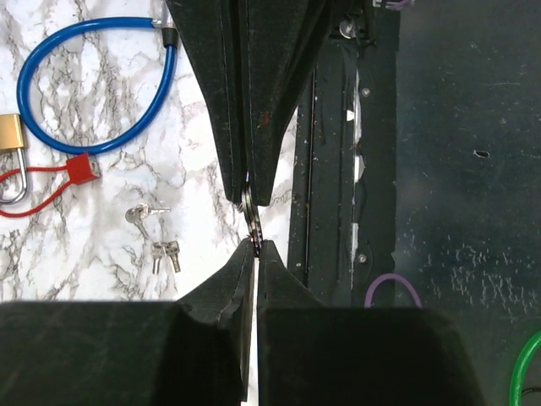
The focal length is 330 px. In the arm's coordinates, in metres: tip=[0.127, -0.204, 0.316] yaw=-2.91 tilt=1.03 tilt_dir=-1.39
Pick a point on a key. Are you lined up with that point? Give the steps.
Key: at (132, 215)
Going straight down, the gripper lands at: (251, 254)
Gap right in the picture: about -0.157 m
Gap up in the picture: about 0.052 m
Picture right, in the arm's axes = (cos(yaw), sin(yaw)) = (cos(-2.91), sin(-2.91)) = (-0.973, -0.230)
Picture up, in the arm's axes = (-sin(yaw), cos(yaw)) = (0.230, -0.973)
Move = gap right * picture right + gap up * picture up = -0.157 * (-0.973, -0.230) + 0.052 * (0.230, -0.973) = (0.165, -0.014) m
New position = tip + move = (0.127, -0.204) + (0.165, -0.014) = (0.292, -0.218) m
Distance to move = sqrt(0.165^2 + (-0.014)^2) = 0.166 m
Lined up (within 0.02 m)? 0.166 >= 0.02, so no
